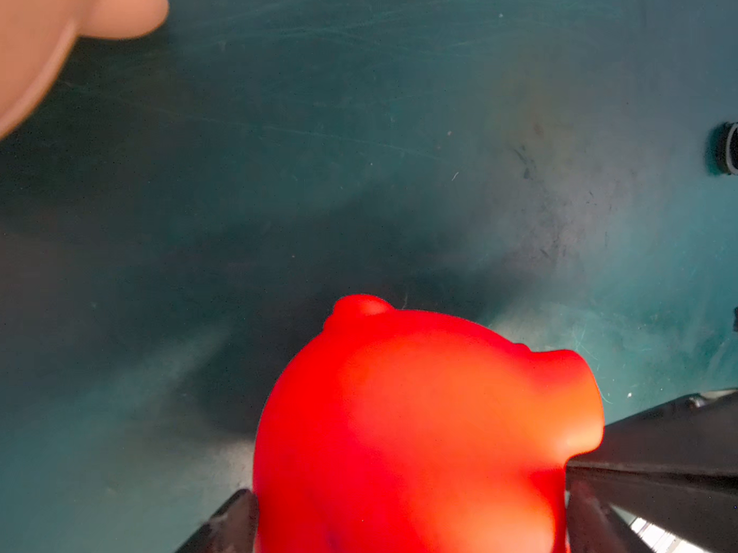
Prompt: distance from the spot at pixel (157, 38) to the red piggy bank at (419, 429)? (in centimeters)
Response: 14.1

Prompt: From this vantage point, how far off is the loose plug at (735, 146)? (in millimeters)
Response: 218

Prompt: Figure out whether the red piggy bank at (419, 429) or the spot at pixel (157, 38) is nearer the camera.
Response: red piggy bank at (419, 429)

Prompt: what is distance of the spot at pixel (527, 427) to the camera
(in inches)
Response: 3.5

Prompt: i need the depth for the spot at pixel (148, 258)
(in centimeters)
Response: 13.6

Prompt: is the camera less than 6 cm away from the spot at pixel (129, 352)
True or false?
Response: False.

